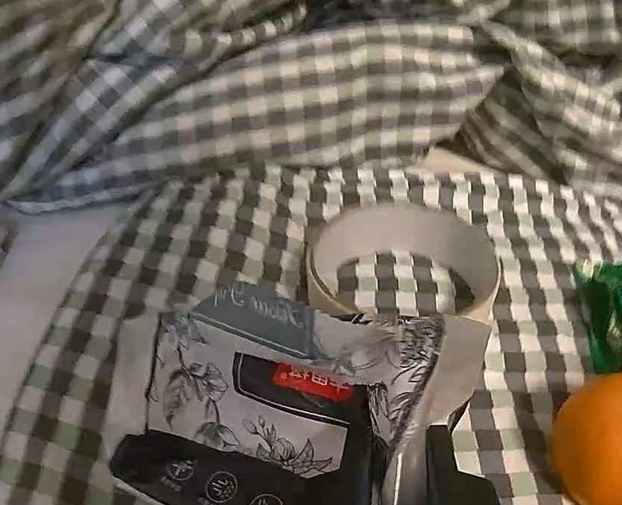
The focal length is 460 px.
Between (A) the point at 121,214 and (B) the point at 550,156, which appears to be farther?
(B) the point at 550,156

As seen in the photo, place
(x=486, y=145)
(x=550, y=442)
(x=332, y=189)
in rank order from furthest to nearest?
(x=486, y=145), (x=332, y=189), (x=550, y=442)

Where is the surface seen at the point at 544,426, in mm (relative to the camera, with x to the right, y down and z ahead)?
(89, 66, 152)

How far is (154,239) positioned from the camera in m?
0.22

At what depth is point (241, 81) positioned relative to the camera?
244mm

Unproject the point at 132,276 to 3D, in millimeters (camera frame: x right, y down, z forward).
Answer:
(-82, 9, 200)

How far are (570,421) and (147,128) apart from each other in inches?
9.68

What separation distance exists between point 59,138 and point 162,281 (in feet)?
0.35

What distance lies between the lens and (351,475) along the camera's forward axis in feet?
0.30

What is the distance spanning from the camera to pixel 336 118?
0.837 feet

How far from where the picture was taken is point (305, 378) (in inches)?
5.03

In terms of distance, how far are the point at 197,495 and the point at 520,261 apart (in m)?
0.19

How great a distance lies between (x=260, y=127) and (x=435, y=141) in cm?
10.6

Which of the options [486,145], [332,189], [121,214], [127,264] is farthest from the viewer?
[486,145]

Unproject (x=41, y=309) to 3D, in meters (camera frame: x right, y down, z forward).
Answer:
(-0.136, 0.022, 0.201)

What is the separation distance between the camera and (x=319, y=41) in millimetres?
247

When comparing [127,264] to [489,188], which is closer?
[127,264]

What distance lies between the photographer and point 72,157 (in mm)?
232

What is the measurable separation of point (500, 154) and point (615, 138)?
84mm

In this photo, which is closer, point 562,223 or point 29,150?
point 29,150

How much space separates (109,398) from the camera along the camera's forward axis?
0.16 m

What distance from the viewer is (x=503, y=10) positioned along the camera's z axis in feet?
0.84

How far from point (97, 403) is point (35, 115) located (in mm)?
150
